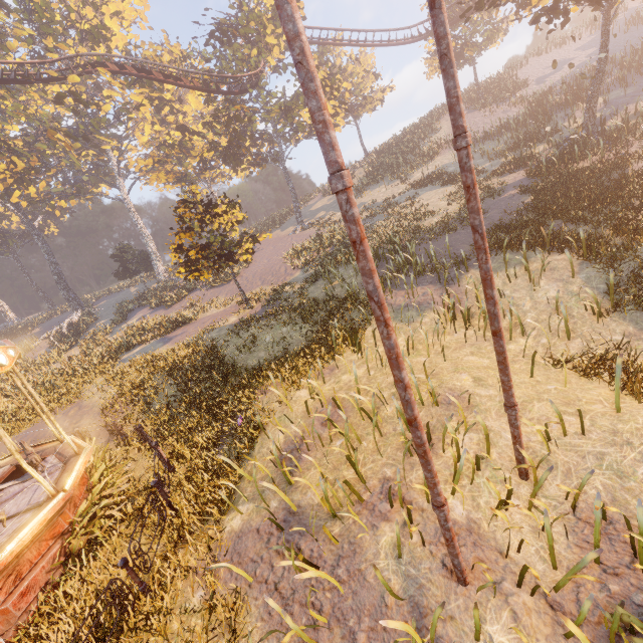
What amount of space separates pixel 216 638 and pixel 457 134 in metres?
8.29

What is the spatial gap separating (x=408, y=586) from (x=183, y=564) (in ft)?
15.2

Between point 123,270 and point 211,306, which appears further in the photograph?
point 123,270

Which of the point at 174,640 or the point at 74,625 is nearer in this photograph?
the point at 174,640

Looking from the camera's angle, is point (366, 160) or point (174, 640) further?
point (366, 160)

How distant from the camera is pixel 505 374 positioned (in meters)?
4.86

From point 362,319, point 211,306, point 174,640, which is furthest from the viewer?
point 211,306

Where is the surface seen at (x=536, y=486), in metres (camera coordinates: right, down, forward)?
(3.18, 2.45, 4.77)

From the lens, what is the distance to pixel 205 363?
14773 millimetres

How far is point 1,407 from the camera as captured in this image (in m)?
16.6

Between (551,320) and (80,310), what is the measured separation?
5142 cm

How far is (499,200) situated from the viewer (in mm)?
17594

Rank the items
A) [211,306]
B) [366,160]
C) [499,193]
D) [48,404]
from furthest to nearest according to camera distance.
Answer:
1. [366,160]
2. [211,306]
3. [499,193]
4. [48,404]

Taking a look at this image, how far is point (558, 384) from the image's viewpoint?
7.41 m

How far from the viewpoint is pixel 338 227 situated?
2723 cm

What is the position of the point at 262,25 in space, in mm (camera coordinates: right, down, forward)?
(-5102, -25682, 27906)

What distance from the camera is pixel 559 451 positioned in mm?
5723

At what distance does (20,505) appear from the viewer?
8305mm

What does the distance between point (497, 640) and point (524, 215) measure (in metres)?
15.6

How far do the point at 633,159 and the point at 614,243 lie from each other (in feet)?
27.8

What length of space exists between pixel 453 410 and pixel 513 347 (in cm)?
391

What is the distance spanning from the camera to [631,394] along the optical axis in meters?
6.46

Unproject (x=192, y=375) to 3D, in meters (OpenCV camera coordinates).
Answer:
(-5.74, 2.39, 14.29)
